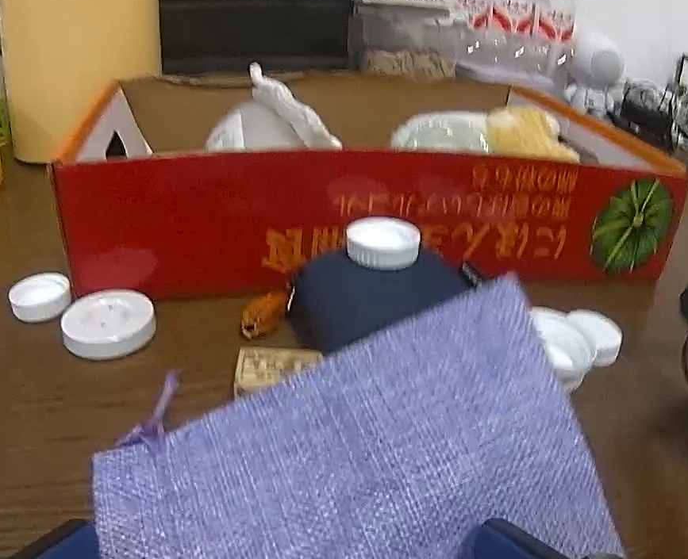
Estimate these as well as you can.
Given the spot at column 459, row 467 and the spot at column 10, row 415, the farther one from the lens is the spot at column 10, row 415.
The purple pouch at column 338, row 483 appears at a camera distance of 14.7 cm.
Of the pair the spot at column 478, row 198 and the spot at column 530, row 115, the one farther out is the spot at column 530, row 115.
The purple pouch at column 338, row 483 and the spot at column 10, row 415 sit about 12.6 cm from each other.
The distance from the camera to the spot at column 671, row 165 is 30.2 cm.
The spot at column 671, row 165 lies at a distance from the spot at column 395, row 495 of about 26.8 cm.
